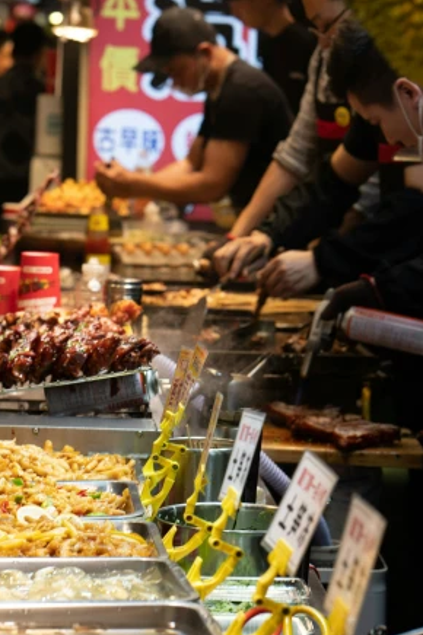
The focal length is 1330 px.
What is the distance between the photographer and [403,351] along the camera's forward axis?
529cm

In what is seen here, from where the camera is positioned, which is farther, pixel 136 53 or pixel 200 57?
pixel 136 53

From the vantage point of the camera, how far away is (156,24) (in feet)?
26.6

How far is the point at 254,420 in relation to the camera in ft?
9.29

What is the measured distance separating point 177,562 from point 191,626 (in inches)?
16.7

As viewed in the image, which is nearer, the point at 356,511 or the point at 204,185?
the point at 356,511

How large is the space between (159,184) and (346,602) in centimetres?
646

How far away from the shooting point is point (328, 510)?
187 inches

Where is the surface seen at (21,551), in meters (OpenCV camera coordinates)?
(-0.44, 0.54, 3.10)

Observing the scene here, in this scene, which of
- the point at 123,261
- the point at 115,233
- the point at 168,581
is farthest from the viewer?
the point at 115,233

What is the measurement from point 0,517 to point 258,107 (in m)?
4.81

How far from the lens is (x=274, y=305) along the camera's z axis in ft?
21.5

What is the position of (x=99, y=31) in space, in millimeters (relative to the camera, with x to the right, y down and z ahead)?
(-877, -2252, 10403)

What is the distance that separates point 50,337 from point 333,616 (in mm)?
2648

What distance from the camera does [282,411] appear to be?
4.99m

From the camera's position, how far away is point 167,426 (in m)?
3.52

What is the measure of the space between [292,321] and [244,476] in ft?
11.3

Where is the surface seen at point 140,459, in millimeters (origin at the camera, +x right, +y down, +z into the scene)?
(-216, 434, 4097)

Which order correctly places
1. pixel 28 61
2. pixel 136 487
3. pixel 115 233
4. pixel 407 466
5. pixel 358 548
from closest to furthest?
1. pixel 358 548
2. pixel 136 487
3. pixel 407 466
4. pixel 115 233
5. pixel 28 61

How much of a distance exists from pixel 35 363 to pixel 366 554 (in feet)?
8.61

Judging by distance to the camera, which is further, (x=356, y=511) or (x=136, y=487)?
(x=136, y=487)

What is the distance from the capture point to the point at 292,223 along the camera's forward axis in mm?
6413

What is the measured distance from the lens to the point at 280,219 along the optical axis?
21.3ft
